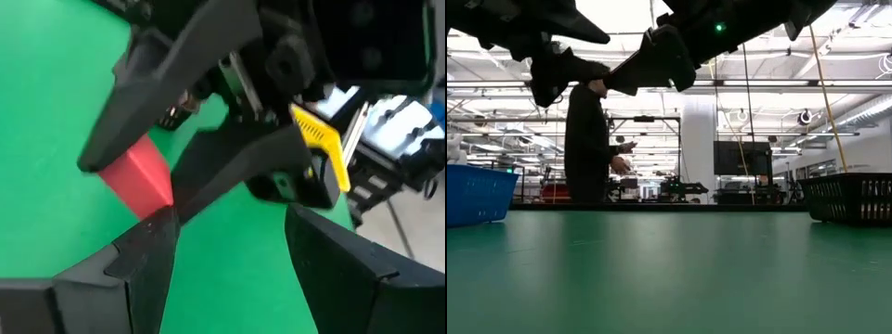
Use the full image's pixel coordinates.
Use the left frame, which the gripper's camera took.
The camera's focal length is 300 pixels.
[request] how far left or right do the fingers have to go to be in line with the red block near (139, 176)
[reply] 3.2 cm to the left, more or less.
